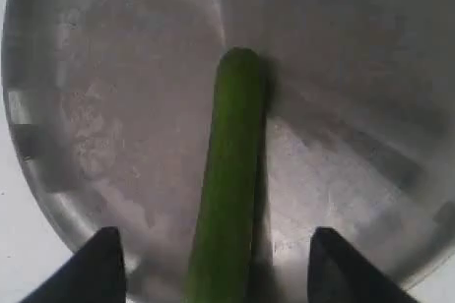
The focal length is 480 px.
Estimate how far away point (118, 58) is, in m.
0.26
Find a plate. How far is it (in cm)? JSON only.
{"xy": [94, 116], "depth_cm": 26.4}
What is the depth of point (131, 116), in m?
0.26
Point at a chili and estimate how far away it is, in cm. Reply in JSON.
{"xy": [226, 204], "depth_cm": 20.8}
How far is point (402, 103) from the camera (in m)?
0.20
